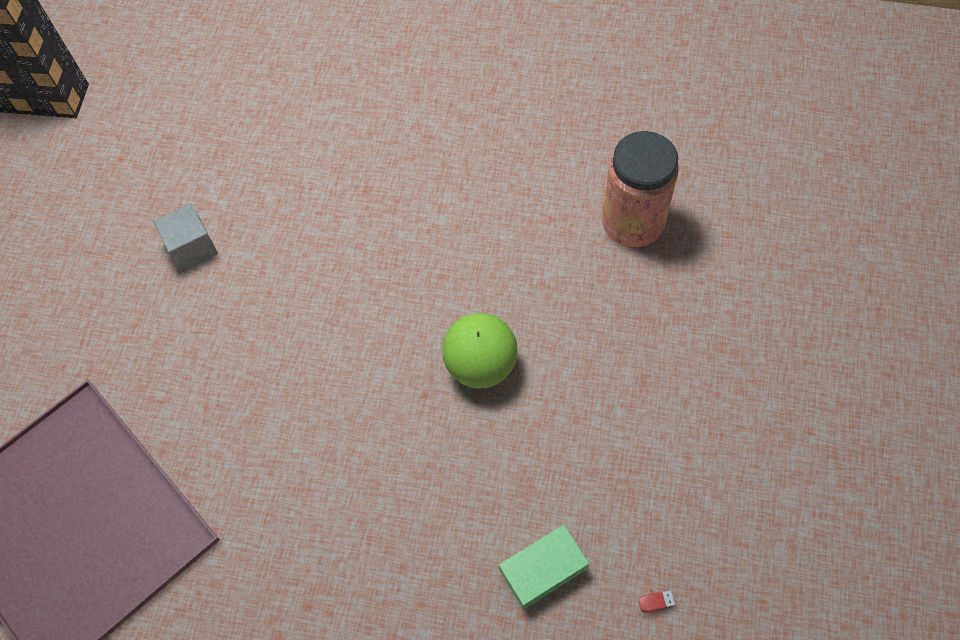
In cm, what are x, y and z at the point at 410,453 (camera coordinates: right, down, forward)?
(-7.3, 14.0, 104.4)

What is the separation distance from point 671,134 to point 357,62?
407 millimetres

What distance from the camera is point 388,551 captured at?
1000 millimetres

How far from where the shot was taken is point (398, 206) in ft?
3.857

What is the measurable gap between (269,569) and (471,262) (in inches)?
15.77

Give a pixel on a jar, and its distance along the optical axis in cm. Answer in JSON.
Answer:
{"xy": [639, 188], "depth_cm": 103.1}

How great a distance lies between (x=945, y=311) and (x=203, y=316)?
0.822m

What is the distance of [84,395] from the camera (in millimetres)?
1082

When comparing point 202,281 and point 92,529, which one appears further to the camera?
point 202,281

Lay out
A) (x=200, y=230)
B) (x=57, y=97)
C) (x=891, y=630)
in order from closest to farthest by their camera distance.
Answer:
(x=891, y=630) → (x=200, y=230) → (x=57, y=97)

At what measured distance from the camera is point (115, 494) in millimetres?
1033

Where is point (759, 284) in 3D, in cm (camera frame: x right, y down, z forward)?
(31.3, -4.0, 111.4)

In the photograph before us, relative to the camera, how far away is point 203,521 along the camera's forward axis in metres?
1.009

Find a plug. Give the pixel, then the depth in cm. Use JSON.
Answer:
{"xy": [656, 601], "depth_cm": 96.1}

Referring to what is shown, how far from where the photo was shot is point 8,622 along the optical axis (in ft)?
3.217

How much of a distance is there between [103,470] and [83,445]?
38mm

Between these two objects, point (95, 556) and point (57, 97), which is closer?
point (95, 556)

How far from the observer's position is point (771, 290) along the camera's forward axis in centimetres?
111.0

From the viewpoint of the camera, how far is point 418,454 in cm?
104.3
